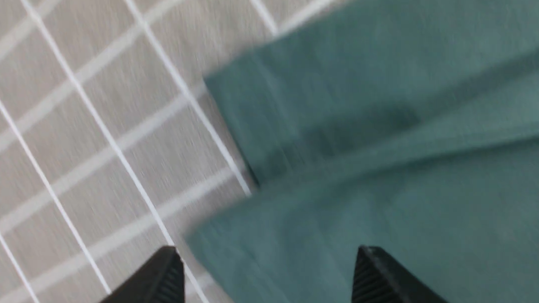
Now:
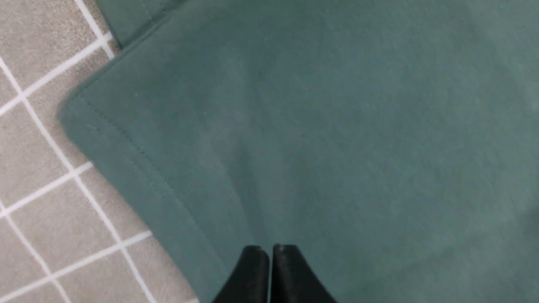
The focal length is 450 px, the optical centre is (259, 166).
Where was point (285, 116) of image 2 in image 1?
[420, 242]
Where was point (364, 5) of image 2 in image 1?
[500, 138]
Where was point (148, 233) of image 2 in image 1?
out of view
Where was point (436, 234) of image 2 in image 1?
out of view
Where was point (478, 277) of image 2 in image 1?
out of view
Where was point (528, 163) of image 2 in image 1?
out of view
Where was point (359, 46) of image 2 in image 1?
[497, 176]
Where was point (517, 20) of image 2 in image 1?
out of view
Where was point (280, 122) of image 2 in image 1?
[415, 248]
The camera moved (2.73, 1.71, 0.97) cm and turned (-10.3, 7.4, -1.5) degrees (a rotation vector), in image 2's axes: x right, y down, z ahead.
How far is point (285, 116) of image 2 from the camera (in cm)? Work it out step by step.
Same point in image 1: (420, 242)
Lens distortion: small
Corrected for the turn = (420, 242) rotated by (10.3, -7.4, 1.5) degrees = (354, 162)
Disparity in x = 354 - 285 = 69 px
Pixels from centre = 354 - 259 = 95 px
Depth = (focal length * move right - pixels from centre * move ahead) / disparity = (450 * 2.73 - 95 * 0.97) / 69 = (1228.5 - 92.15) / 69 = 1136.35 / 69 = 16.5 cm
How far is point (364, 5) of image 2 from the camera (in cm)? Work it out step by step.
Same point in image 1: (500, 138)
Lens distortion: small
Corrected for the turn = (500, 138) rotated by (10.3, -7.4, 1.5) degrees = (436, 64)
Disparity in x = 436 - 364 = 72 px
Pixels from centre = 436 - 259 = 177 px
Depth = (focal length * move right - pixels from centre * move ahead) / disparity = (450 * 2.73 - 177 * 0.97) / 72 = (1228.5 - 171.69) / 72 = 1056.81 / 72 = 14.7 cm
